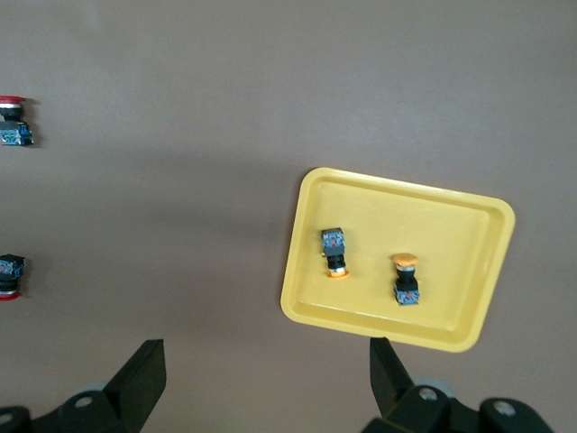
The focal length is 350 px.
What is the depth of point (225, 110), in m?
0.56
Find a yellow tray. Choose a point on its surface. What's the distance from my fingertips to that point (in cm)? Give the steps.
Where the fingertips would meet: pixel (267, 345), depth ≈ 16.4 cm
Yellow tray: pixel (457, 232), depth ≈ 56.6 cm
Ahead = object depth − fingertip depth = 56.6 − 16.4 = 40.2 cm
Right of the fingertips ≈ 28.3 cm
Down from the fingertips ≈ -3.6 cm
Total distance = √(ahead² + right² + down²) = √(40.2² + 28.3² + (-3.6)²) = 49.3 cm
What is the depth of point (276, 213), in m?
0.58
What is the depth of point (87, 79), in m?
0.56
